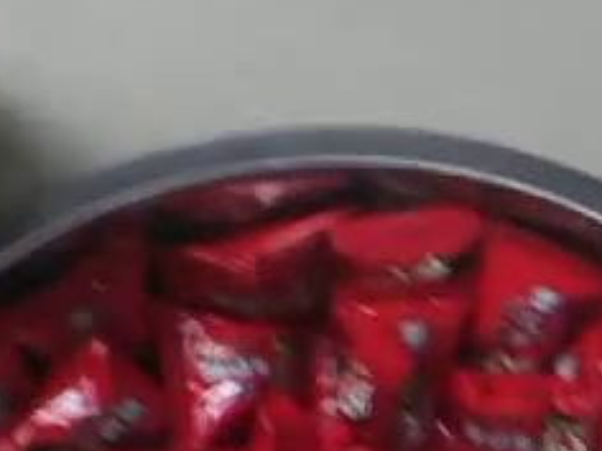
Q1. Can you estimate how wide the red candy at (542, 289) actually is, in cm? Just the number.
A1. 2.2

